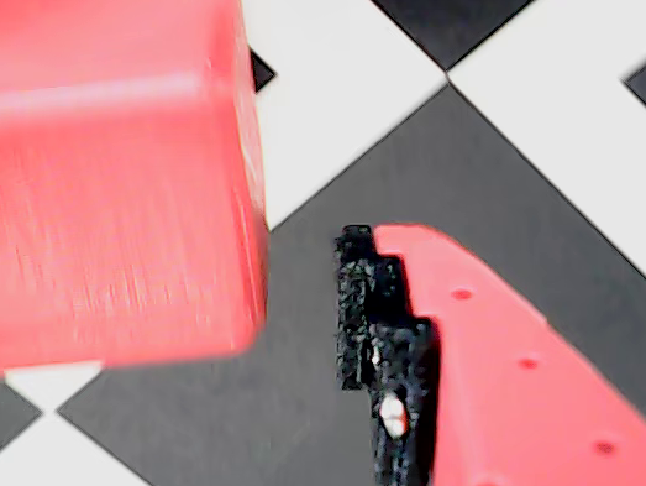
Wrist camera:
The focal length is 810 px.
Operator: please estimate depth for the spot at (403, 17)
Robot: 0.068 m.
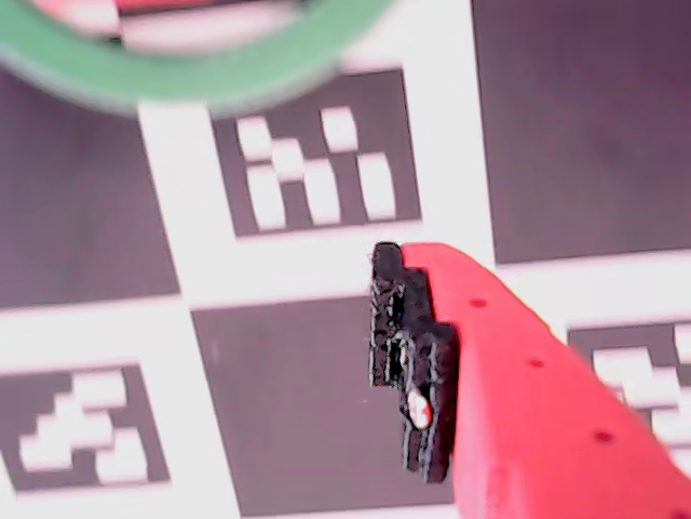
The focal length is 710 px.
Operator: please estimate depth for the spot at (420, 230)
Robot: 0.159 m.
